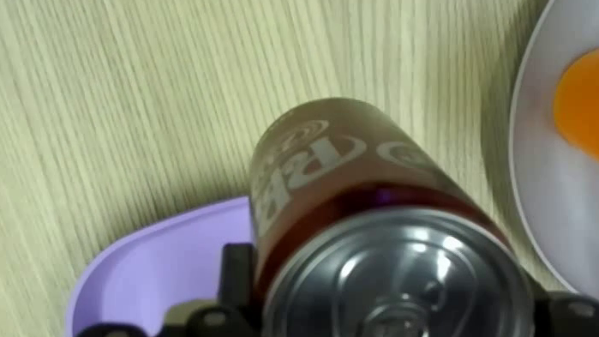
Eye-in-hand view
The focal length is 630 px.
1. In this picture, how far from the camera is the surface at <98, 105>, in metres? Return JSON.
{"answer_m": 0.329}
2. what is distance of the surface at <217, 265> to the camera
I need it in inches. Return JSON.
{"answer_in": 13.9}
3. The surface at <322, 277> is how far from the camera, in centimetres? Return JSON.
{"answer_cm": 13.0}
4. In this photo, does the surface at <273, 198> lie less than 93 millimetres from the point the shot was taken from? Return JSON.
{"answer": false}
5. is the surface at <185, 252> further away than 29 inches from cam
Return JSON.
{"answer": false}
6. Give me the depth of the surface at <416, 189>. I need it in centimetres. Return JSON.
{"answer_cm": 13.7}
